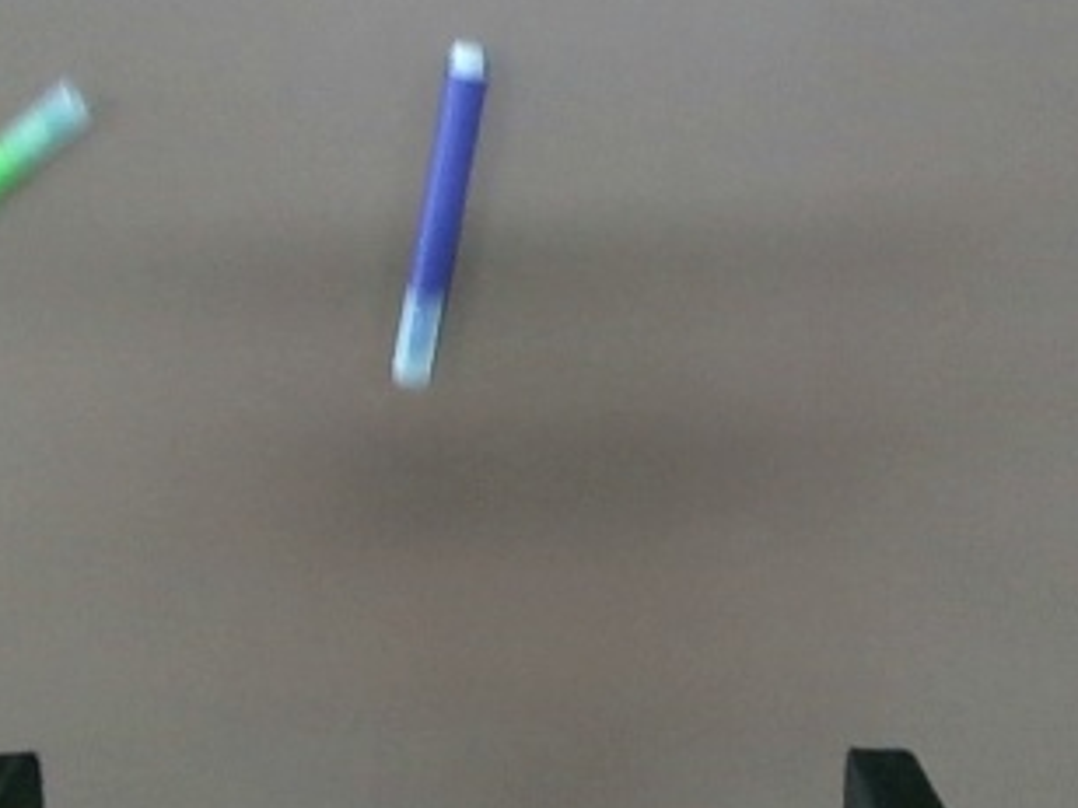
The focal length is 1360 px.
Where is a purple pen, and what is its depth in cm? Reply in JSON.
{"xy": [463, 82], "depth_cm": 51.8}
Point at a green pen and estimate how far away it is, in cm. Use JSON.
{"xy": [57, 117], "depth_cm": 52.9}
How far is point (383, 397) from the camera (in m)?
0.56
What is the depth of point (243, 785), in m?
0.60
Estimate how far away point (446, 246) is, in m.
0.53
